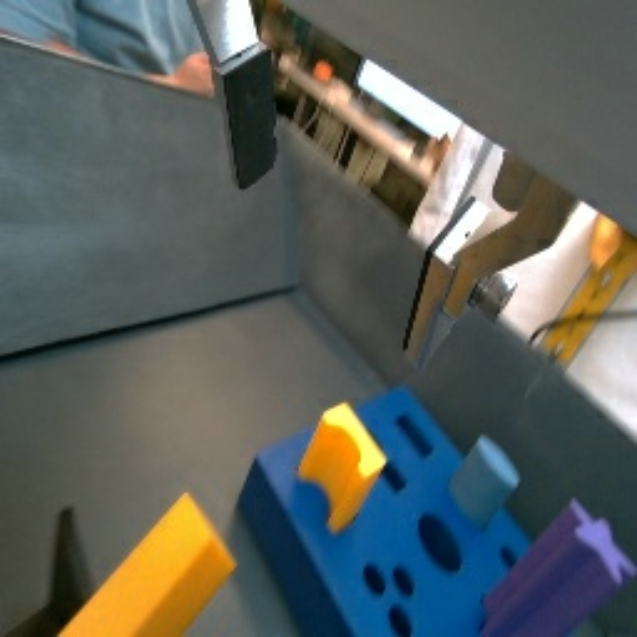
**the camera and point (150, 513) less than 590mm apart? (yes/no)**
Yes.

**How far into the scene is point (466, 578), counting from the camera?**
About 31.9cm.

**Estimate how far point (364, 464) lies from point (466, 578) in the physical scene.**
About 13.1cm.

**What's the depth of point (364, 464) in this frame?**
About 27.6cm.

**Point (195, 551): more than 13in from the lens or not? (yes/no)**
No.

